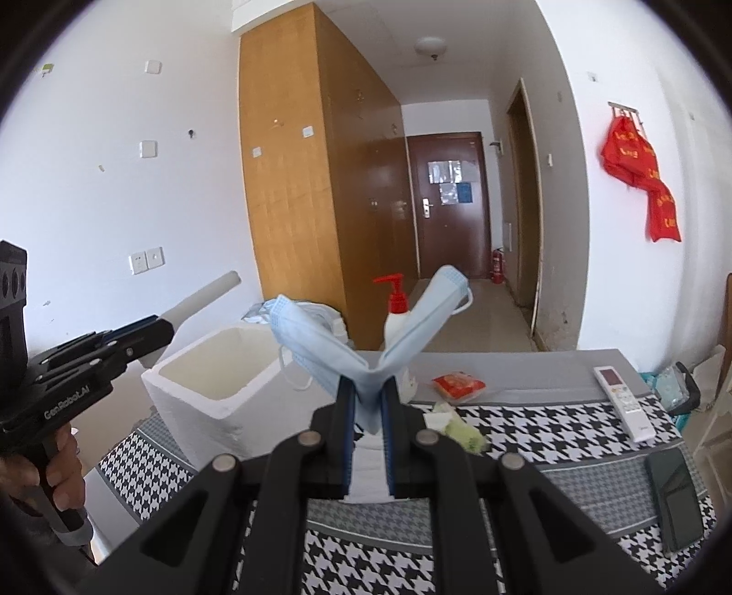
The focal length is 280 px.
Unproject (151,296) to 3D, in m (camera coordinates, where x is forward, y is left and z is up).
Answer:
(0.982, 0.959, 0.068)

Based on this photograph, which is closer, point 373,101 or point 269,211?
point 269,211

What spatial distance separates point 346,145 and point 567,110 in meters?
1.299

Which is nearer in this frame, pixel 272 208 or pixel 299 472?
pixel 299 472

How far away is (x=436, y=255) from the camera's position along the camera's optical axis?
12.330 feet

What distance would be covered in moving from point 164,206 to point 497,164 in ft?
11.947

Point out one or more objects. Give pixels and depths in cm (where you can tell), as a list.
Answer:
- bench (526, 412): 35.0 cm
- remote (625, 403)
- big white box (215, 389): 34.6 cm
- red packet (459, 387): 40.7 cm
- blue mask (370, 386): 10.9 cm
- dark phone (677, 494)

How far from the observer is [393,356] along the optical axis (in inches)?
4.39

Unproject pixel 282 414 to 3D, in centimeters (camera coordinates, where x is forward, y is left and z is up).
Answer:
(25.1, 8.2, -10.0)

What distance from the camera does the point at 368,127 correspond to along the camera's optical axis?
187.5 centimetres

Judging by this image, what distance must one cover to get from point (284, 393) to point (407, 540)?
19.7 cm

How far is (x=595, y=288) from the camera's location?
99.7cm

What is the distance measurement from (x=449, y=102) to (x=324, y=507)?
165.37 inches

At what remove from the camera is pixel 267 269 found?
1665 mm

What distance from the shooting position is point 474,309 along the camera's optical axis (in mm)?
2717

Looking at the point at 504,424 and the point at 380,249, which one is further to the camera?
the point at 380,249

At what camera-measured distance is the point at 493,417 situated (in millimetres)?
360

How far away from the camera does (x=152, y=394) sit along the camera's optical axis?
9.81 inches
